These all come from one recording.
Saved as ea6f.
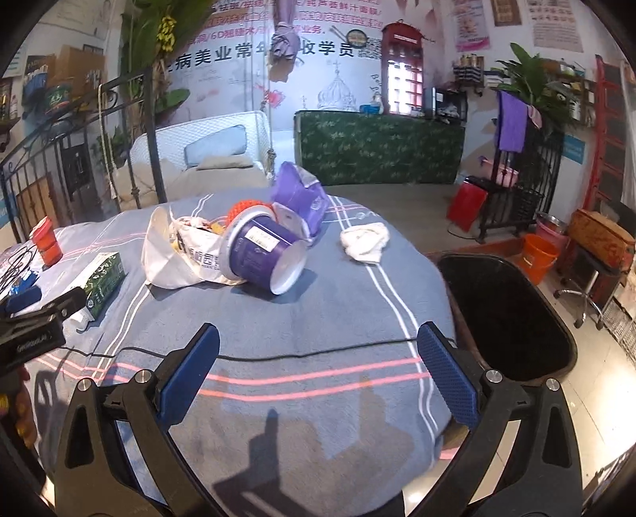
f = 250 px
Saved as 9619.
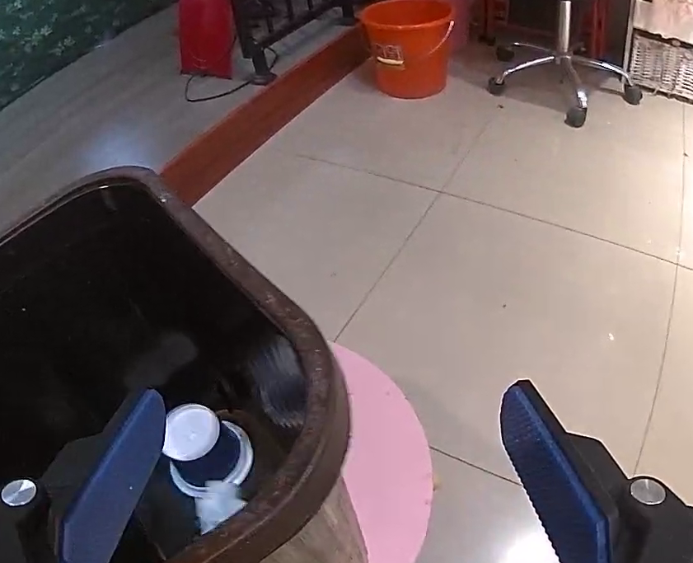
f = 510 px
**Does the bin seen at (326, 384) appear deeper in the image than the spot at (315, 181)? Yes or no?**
No.

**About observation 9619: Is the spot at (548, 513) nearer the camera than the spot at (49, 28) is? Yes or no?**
Yes.

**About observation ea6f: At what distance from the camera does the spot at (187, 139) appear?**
I'd estimate 150.7 cm.

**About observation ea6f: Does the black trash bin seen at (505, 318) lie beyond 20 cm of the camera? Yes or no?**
Yes.

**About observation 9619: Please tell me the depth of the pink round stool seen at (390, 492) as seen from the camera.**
About 43.8 cm from the camera.

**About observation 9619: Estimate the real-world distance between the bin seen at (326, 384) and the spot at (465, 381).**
69.1 cm

